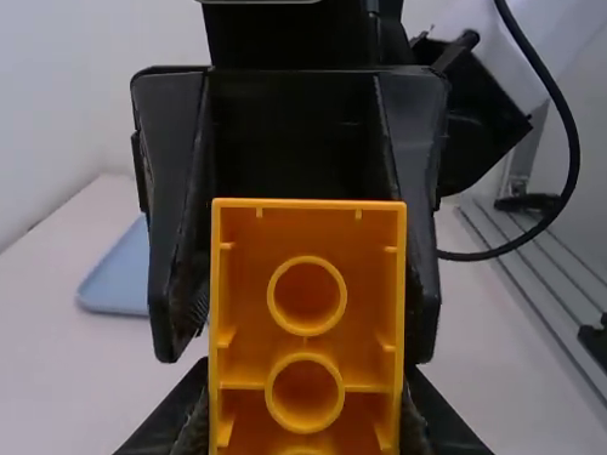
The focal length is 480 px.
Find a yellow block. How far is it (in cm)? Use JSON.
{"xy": [307, 279], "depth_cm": 8.1}
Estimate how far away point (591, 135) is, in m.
0.801
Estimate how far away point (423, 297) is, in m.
0.084
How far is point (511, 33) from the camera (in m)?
0.224
